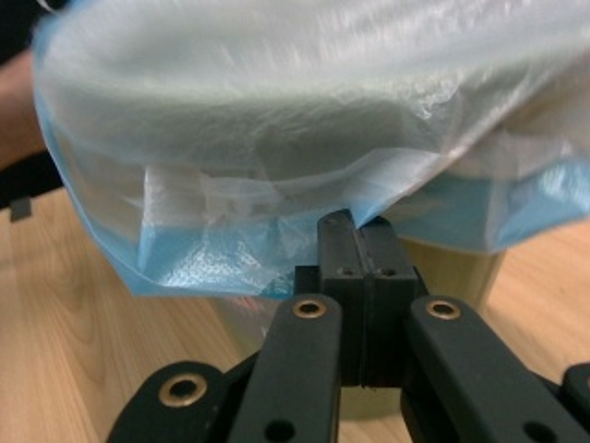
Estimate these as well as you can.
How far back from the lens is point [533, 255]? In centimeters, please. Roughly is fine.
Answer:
Its depth is about 30 cm.
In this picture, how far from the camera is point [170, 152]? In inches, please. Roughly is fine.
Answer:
Roughly 4 in from the viewpoint.
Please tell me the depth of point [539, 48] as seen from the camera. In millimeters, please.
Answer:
It's 93 mm away.
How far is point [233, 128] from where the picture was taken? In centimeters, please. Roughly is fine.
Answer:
It's about 10 cm away.
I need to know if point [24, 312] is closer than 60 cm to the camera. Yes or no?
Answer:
yes
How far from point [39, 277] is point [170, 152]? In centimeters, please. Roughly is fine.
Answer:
32 cm
